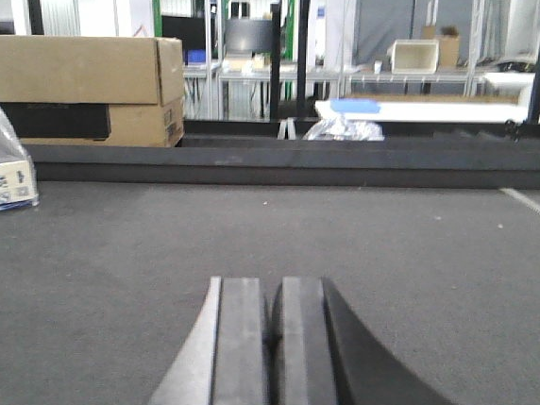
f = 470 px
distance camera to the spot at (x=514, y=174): 931mm
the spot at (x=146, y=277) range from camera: 590mm
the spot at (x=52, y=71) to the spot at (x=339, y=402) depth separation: 817mm
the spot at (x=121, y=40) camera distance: 885mm
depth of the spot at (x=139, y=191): 898mm
